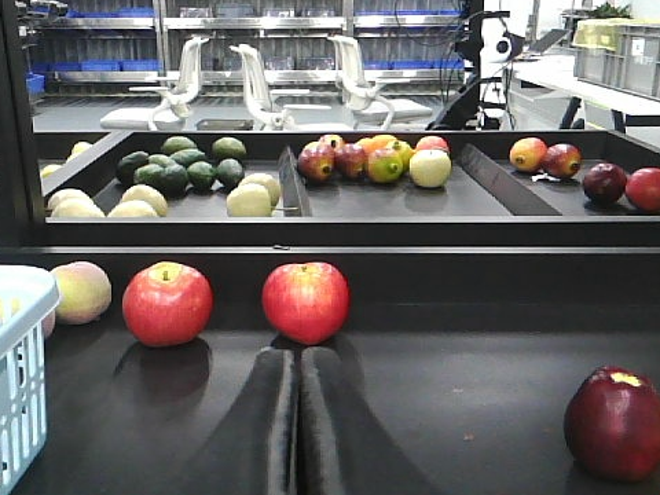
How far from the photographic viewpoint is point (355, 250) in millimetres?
863

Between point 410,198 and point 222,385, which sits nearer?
point 222,385

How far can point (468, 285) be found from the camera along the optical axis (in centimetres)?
88.1

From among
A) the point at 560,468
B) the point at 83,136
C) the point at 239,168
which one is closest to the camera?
the point at 560,468

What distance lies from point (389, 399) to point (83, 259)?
43.2 cm

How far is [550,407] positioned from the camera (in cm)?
66.1

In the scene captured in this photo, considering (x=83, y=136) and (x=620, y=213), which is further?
(x=83, y=136)

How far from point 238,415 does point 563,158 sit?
1457 millimetres

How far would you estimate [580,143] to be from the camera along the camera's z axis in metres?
1.637

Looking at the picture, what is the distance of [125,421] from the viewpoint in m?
0.628

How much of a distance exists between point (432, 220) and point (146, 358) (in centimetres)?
44.7

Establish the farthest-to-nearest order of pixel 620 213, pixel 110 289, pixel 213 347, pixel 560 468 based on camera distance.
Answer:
pixel 620 213
pixel 110 289
pixel 213 347
pixel 560 468

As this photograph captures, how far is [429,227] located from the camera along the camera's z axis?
967mm

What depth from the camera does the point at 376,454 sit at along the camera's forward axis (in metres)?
0.084

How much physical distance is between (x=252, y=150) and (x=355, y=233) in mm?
745

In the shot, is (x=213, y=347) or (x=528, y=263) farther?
(x=528, y=263)

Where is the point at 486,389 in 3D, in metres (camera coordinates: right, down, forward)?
(0.154, 0.141, 0.690)

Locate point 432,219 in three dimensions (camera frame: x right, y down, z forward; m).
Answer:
(0.145, -0.040, 0.974)

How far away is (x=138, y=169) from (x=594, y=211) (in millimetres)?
872

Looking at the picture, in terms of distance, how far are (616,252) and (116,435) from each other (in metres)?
0.626

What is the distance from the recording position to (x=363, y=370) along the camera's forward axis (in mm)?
722

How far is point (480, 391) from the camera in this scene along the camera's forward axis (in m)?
0.687

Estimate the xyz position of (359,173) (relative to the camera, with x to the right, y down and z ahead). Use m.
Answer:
(0.064, -0.159, 1.468)
